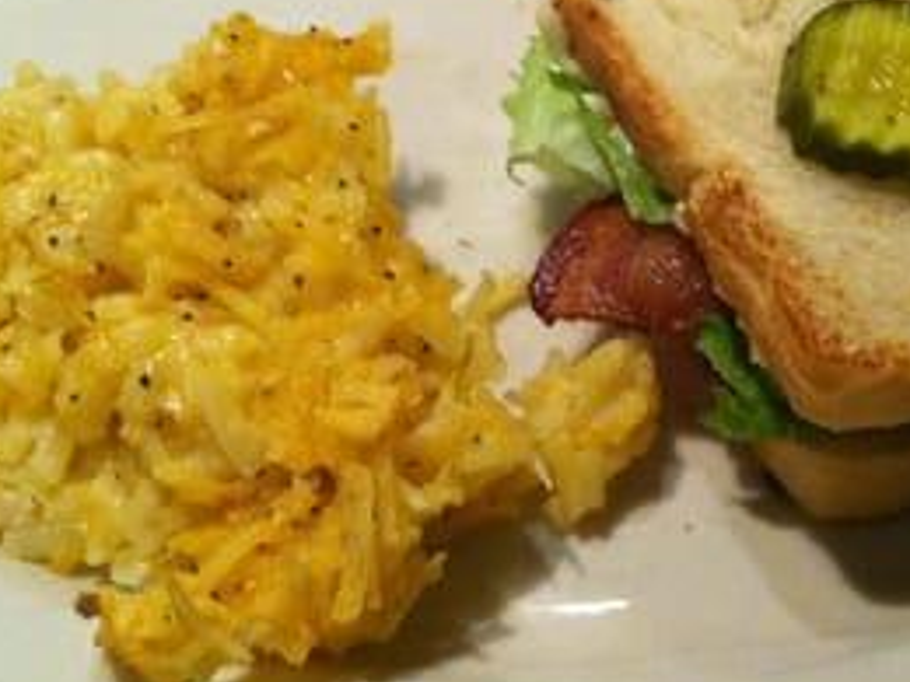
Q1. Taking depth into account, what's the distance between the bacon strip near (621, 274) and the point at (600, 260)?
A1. That's roughly 0.5 cm.

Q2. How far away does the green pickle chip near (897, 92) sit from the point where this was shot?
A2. I'd estimate 46.5 cm.

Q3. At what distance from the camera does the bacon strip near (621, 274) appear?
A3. Roughly 49.0 cm from the viewpoint.

